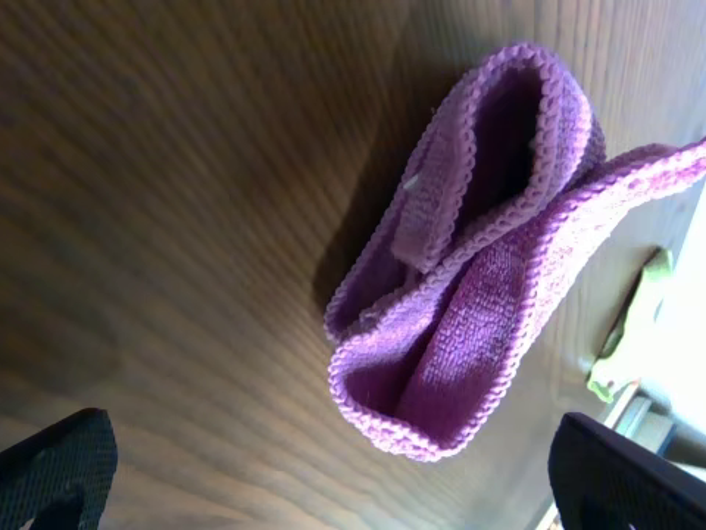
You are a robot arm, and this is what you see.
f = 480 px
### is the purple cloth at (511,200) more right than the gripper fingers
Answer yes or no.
Yes

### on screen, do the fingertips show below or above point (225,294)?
Below

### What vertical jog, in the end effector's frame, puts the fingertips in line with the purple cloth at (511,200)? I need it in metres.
up 0.040

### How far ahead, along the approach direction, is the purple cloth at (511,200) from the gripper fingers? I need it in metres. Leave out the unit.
0.025

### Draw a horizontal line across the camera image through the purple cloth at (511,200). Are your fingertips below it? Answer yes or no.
Yes

